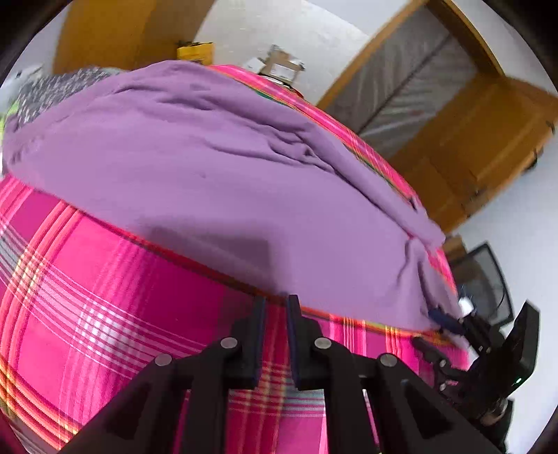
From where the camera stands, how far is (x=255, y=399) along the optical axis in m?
0.096

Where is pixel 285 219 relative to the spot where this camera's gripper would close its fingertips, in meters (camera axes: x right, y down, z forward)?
(0.007, -0.056, 0.048)

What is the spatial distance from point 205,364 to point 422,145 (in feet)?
5.973

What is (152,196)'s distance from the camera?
123 millimetres

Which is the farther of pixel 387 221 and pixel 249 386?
pixel 387 221

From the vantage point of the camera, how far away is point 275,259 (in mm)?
153

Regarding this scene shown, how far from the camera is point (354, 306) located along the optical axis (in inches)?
6.73

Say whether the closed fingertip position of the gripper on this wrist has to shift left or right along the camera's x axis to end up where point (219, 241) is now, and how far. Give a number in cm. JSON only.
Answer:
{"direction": "left", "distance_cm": 3.7}

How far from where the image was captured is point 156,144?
143 mm

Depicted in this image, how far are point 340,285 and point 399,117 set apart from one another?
182.7 centimetres

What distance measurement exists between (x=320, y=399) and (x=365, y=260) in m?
0.143

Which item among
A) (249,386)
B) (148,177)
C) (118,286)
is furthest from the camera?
(148,177)

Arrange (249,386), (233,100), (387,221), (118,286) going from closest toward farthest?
(249,386)
(118,286)
(233,100)
(387,221)

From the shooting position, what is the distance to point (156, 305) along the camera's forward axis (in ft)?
0.320

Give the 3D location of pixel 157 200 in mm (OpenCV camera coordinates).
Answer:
(-79, -29, 124)

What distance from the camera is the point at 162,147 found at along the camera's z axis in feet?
0.476

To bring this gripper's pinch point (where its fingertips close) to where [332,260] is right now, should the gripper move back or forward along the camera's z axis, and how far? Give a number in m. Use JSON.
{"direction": "forward", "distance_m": 0.051}

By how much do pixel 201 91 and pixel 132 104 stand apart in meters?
0.082

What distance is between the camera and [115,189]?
0.108 meters

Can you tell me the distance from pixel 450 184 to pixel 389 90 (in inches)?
35.31

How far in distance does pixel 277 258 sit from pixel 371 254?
123 mm

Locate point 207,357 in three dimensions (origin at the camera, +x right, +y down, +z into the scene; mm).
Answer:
(-26, 42, 69)

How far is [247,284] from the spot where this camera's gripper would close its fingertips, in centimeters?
2.1

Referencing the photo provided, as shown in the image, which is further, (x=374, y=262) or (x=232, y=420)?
(x=374, y=262)

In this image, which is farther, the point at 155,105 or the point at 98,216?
the point at 155,105

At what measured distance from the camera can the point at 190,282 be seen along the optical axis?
0.115 metres

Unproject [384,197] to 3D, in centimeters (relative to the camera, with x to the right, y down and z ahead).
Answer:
(17.3, -7.5, 30.5)
